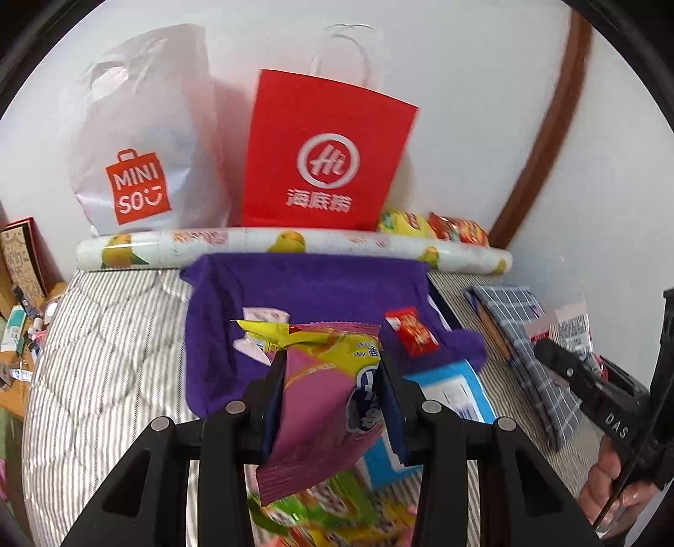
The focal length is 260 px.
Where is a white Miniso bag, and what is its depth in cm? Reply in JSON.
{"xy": [143, 139], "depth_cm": 20.1}
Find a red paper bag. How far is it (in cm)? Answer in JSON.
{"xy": [324, 152], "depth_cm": 31.5}
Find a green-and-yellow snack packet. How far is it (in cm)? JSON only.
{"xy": [320, 513], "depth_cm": 12.4}
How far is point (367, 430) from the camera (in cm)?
10.3
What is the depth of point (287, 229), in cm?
34.2
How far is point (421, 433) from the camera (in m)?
0.067
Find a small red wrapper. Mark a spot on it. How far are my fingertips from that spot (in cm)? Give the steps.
Where the fingertips would meet: at (332, 359), depth ≈ 13.1 cm
Small red wrapper: at (410, 333), depth ≈ 31.5 cm
Forward = object depth - fingertip depth = 31.5 - 13.1 = 18.4 cm
Right of the fingertips ≈ 9.9 cm
Down from the fingertips ≈ 1.7 cm
Distance = sqrt(forward^2 + right^2 + down^2) = sqrt(18.4^2 + 9.9^2 + 1.7^2) = 21.0 cm
